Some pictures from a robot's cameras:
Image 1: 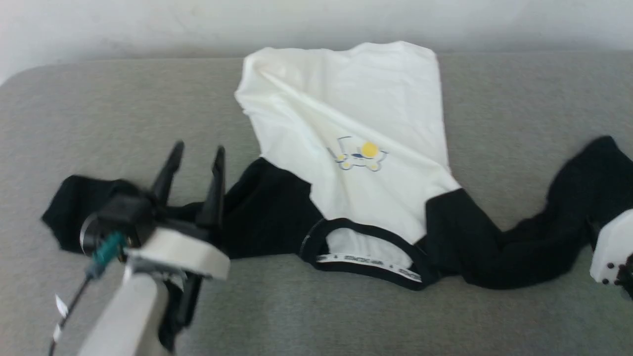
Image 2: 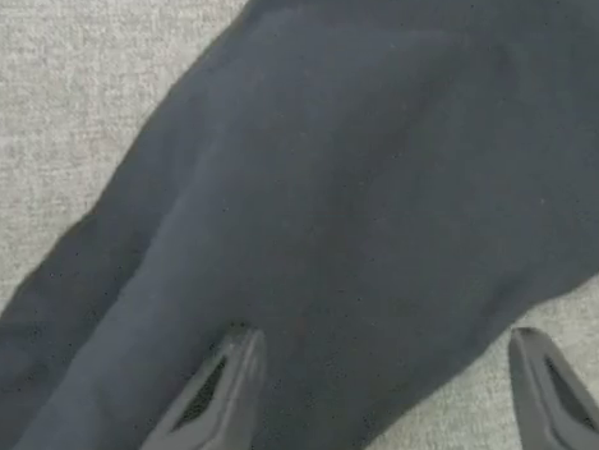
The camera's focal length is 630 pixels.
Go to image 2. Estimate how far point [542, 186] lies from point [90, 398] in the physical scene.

around 0.107 meters

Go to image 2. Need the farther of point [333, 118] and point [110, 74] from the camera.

point [110, 74]

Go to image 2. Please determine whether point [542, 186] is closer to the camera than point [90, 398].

no

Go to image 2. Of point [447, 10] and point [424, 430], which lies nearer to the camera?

point [424, 430]

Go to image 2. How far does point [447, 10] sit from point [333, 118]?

around 0.047 meters

